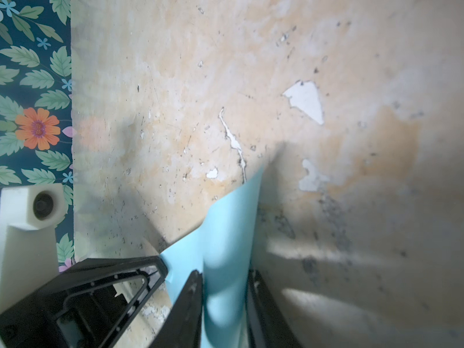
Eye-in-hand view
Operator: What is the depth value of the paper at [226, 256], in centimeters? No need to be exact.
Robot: 9 cm
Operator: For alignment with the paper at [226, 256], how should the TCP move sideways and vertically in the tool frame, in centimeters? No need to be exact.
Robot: 0 cm to the right, then 1 cm up
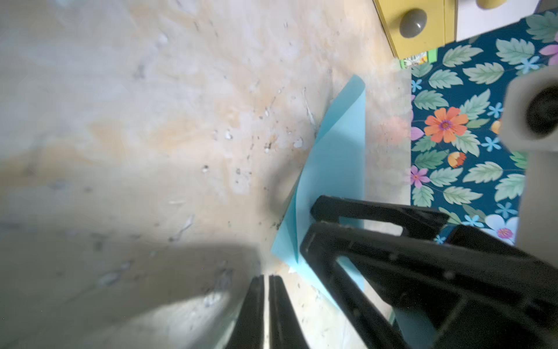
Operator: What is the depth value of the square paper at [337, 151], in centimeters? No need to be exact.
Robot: 14 cm
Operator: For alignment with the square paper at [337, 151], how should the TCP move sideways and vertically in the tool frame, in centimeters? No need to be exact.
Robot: 5 cm to the right, then 4 cm up
